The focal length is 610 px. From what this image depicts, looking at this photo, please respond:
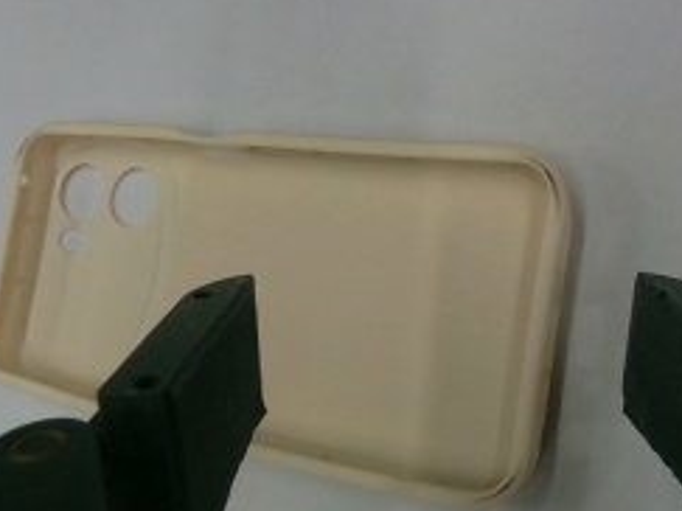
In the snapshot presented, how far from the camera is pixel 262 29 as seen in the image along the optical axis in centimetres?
18.2

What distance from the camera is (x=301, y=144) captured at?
16.8cm

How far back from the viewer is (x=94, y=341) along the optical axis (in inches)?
7.60

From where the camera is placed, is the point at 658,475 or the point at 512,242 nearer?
the point at 658,475

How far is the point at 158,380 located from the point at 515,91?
11.4 centimetres

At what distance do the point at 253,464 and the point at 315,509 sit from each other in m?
0.021

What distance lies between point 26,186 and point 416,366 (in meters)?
0.144

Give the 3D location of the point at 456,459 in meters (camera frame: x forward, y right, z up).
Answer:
(0.142, 0.028, -0.048)

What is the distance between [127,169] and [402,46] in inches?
3.69

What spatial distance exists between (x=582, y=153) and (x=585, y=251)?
23 mm

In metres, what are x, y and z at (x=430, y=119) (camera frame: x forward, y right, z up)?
(0.156, 0.023, 0.035)

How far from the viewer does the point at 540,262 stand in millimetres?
139

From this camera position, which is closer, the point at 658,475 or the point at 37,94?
the point at 658,475

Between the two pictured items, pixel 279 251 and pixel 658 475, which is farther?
pixel 279 251

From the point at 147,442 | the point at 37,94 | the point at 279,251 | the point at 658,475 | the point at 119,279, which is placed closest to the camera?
the point at 147,442

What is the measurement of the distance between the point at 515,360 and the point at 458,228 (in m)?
0.035

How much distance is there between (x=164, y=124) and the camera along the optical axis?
19.3 cm

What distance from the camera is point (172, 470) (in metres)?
0.069

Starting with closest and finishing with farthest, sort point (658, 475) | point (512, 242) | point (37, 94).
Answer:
point (658, 475) < point (512, 242) < point (37, 94)

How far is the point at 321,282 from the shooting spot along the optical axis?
16.3 cm

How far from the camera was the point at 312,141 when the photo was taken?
0.167 meters

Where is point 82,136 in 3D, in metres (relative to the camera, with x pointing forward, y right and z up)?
(0.205, -0.082, 0.038)

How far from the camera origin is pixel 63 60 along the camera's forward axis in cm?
21.5
